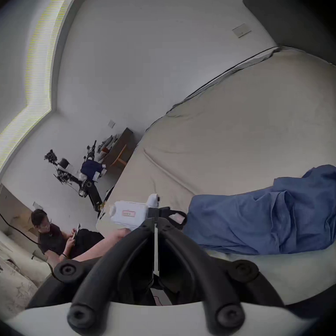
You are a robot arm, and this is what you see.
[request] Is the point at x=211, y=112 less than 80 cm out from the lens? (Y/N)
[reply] Y.
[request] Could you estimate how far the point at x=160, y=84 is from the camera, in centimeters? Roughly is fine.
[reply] That's 119 cm.
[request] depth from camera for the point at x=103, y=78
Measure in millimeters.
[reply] Around 1200 mm.
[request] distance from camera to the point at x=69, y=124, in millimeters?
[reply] 2007 mm.
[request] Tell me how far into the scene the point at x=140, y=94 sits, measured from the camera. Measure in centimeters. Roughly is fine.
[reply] It's roughly 135 cm from the lens.
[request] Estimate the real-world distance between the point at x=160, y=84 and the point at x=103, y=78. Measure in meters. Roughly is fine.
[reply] 0.79 m or so.
